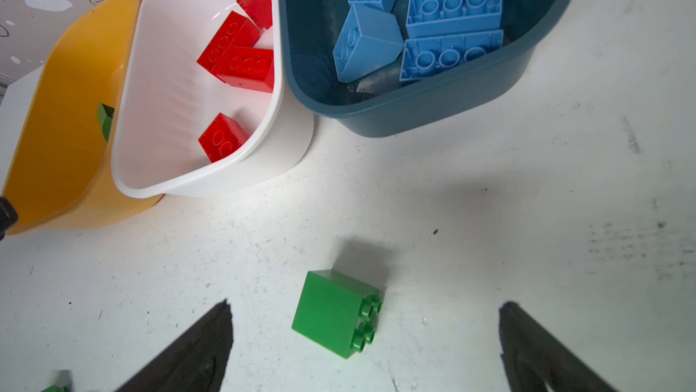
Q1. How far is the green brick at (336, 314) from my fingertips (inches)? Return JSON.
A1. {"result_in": 2.6}

